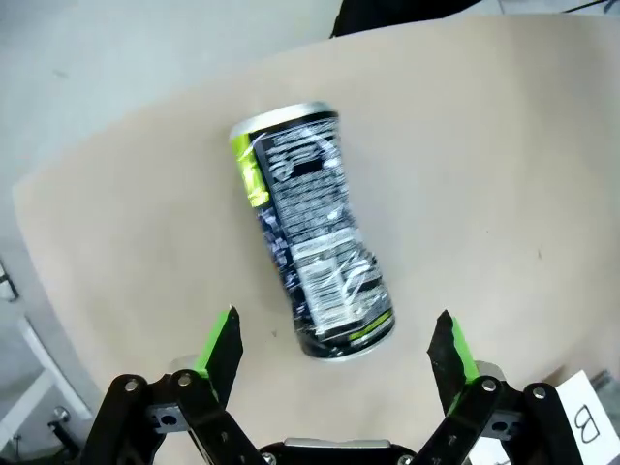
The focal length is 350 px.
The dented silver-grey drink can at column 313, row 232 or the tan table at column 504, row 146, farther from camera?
the tan table
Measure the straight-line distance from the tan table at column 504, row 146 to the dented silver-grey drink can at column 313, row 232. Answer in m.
~0.144 m
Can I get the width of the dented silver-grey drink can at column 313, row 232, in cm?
~3.9 cm
